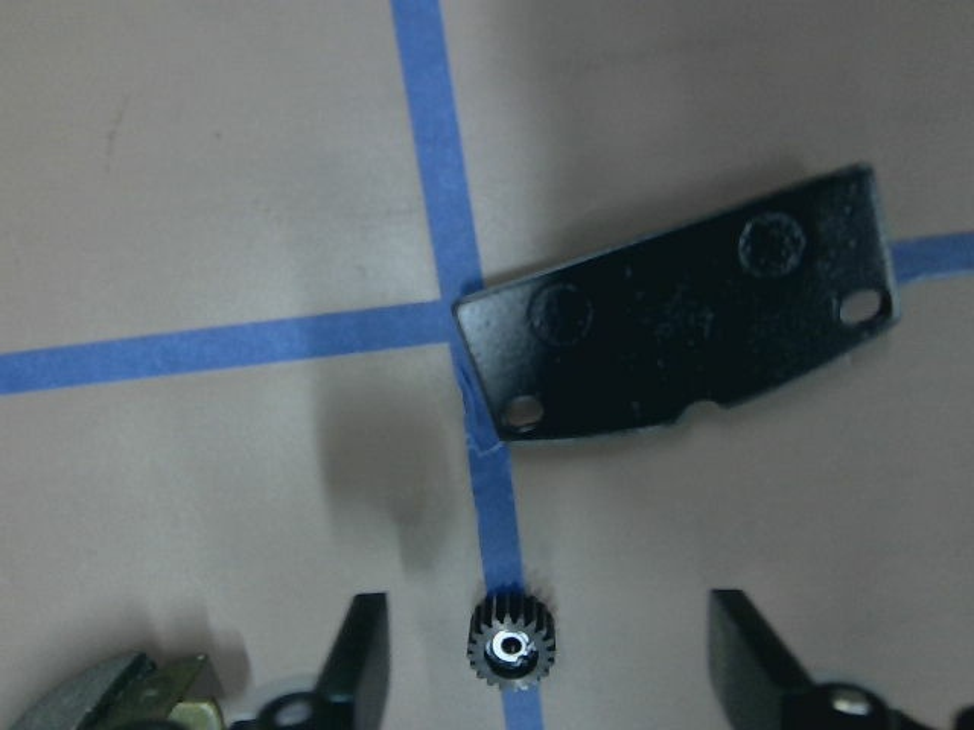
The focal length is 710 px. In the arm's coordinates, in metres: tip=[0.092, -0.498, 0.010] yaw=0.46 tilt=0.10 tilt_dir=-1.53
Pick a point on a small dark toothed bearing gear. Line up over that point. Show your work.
Small dark toothed bearing gear: pixel (512, 627)
Going straight down, the gripper lands at: (543, 581)
Gap right in the picture ≈ -0.008 m
Gap up in the picture ≈ -0.007 m
Picture right, in the arm's axes = (cos(yaw), sin(yaw)) = (cos(0.46), sin(0.46)) = (0.896, 0.444)
Picture up, in the arm's axes = (-sin(yaw), cos(yaw)) = (-0.444, 0.896)
Move = gap right · picture right + gap up · picture up = -0.008 · (0.896, 0.444) + (-0.007) · (-0.444, 0.896) = (-0.004, -0.010) m
Target = tip + move = (0.092, -0.498) + (-0.004, -0.010) = (0.088, -0.508) m
Distance to move = √((-0.004)² + (-0.010)²) = 0.011 m
Already lined up (within 0.02 m)? 0.011 < 0.02, so yes
